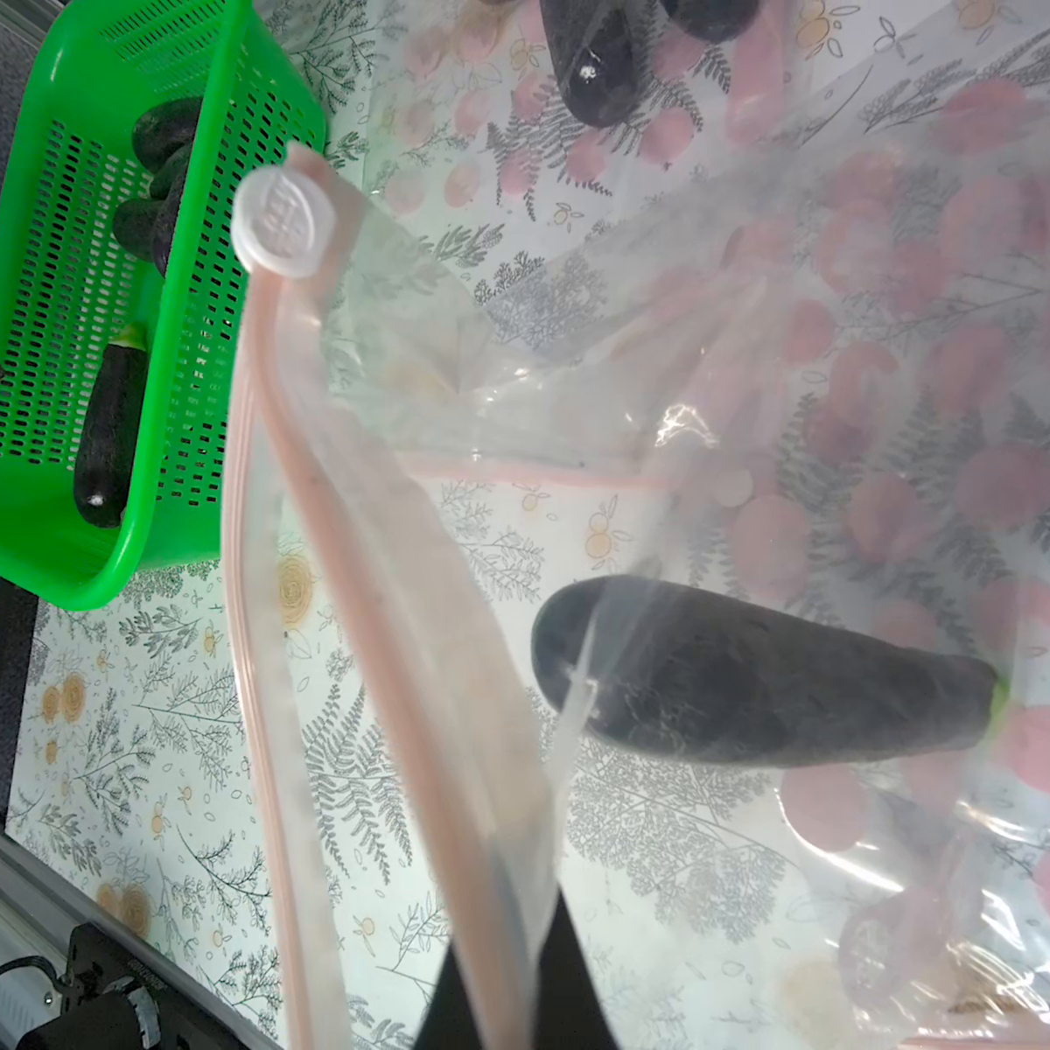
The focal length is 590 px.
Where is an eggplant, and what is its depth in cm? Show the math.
Pixel: (121, 381)
Edge pixels: (94, 525), (126, 328)
Span in pixels = √((126 - 94)² + (525 - 328)²) = 200 px
True span ≈ 15.5 cm
Distance from the camera = focal length × true span / span in pixels = 590 × 15.5 / 200 = 45.7 cm
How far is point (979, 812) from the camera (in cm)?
19.8
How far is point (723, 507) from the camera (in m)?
0.25
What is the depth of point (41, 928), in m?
0.48
